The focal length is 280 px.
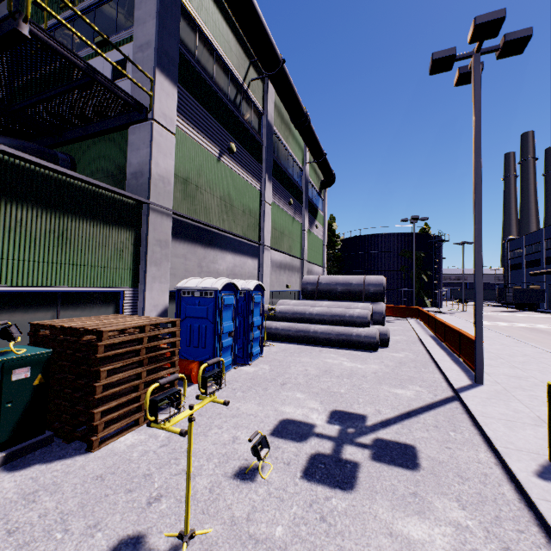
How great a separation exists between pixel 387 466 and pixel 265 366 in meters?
5.68

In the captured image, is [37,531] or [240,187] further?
[240,187]

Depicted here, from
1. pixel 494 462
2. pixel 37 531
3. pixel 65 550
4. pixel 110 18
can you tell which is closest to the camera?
pixel 65 550

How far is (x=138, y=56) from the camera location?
8.43 metres

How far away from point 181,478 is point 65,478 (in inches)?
63.1

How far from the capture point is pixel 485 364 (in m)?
9.95

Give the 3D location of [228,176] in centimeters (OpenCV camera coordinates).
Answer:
(-210, -441, 1233)

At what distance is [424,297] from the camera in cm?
4453

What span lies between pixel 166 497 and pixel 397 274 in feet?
152

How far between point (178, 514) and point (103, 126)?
10.3 m

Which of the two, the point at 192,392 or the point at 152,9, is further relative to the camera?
the point at 152,9

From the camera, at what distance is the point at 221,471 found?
4062mm

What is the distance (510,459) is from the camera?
4293mm

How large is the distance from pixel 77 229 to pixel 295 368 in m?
7.37

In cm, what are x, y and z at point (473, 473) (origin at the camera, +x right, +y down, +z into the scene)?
(299, 299, 417)

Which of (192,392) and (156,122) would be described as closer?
(192,392)

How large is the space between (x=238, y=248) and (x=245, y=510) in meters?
10.7

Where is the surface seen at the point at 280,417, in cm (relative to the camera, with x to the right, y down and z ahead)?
(10, 299, 578)

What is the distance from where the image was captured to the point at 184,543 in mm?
2826

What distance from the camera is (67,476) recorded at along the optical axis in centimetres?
388

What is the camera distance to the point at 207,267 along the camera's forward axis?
35.8 ft

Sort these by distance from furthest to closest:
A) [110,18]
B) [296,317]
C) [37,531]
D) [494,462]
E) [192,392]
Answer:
[296,317] → [110,18] → [192,392] → [494,462] → [37,531]

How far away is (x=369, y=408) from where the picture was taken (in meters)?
6.35
